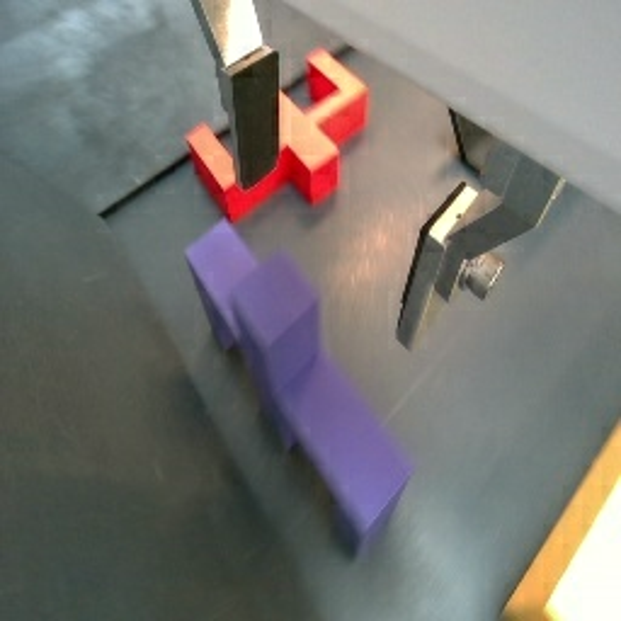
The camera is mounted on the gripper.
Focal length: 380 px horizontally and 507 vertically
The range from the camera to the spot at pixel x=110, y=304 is 26.0 cm.
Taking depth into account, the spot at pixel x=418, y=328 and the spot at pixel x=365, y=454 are 6.3 cm apart.
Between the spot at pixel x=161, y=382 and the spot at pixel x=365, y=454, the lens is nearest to the spot at pixel x=365, y=454.
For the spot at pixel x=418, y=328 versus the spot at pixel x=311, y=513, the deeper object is the spot at pixel x=311, y=513.
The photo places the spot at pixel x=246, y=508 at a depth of 21.6 cm.
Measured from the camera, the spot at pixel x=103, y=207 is 33.6 cm away.
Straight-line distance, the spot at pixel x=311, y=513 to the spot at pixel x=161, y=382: 11.2 cm.
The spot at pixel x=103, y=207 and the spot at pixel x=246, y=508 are 24.3 cm apart.
